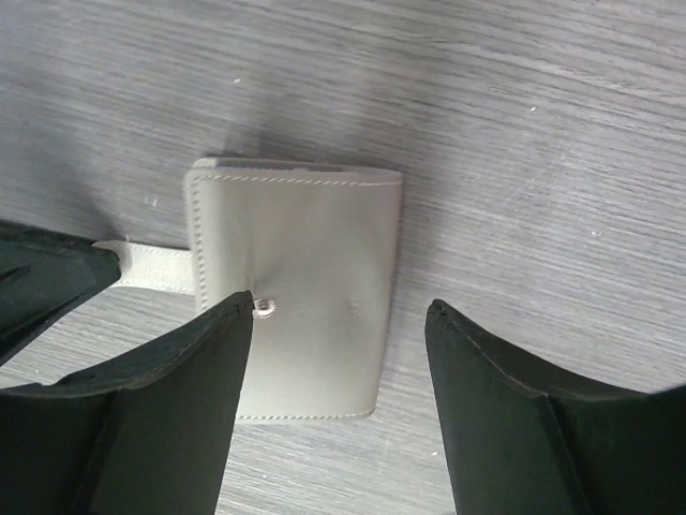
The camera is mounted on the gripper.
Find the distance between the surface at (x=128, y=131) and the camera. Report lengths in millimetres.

167 mm

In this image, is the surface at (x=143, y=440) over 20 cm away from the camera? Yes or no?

no

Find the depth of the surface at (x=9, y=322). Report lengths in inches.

5.7 in

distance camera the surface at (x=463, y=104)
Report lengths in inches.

5.8 in

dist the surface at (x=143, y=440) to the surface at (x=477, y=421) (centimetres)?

6.7 cm

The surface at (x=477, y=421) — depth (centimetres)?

9.2 cm

